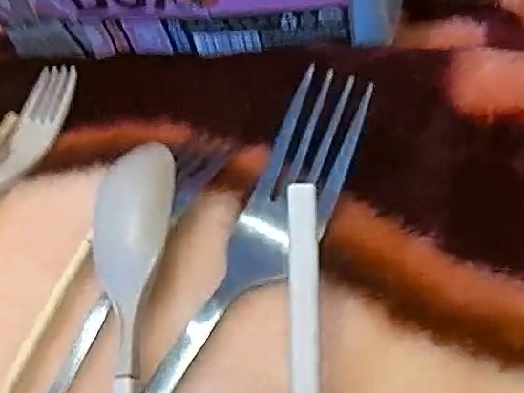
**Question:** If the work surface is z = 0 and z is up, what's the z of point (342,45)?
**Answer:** 0 mm.

